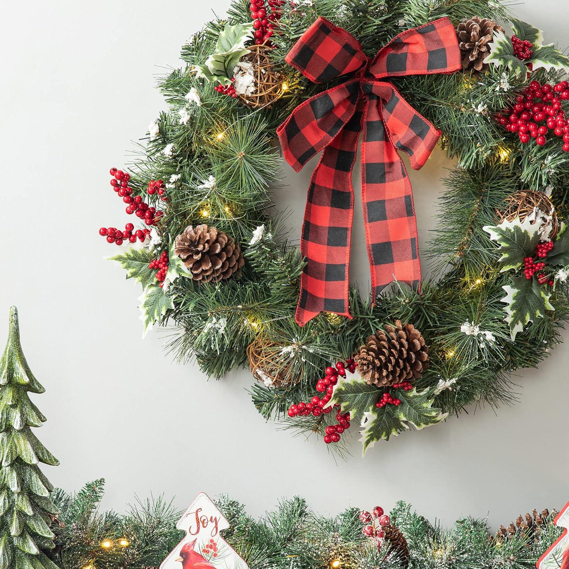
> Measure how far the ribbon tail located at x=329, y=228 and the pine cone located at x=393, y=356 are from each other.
0.18 m
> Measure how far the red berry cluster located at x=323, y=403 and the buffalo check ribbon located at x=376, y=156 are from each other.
0.31 m
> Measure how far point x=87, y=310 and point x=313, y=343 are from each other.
0.31 m
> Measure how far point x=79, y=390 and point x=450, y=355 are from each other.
0.48 m
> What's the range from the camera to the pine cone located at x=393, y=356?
0.97 m
